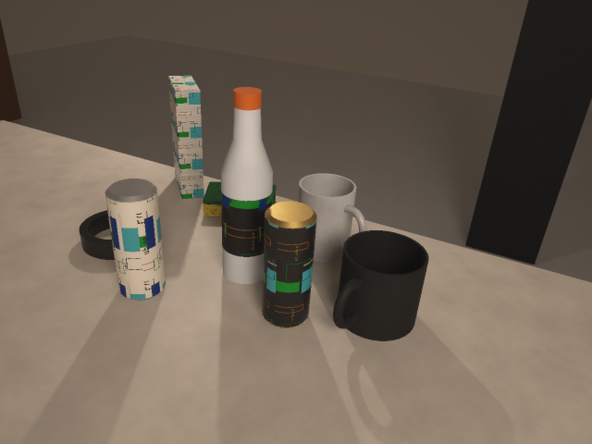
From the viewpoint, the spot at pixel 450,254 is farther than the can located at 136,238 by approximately 169 millimeters.
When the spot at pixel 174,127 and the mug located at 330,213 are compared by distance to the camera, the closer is the mug located at 330,213.
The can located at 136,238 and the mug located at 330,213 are 237 millimeters apart.
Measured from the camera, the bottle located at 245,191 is 557 millimeters away.
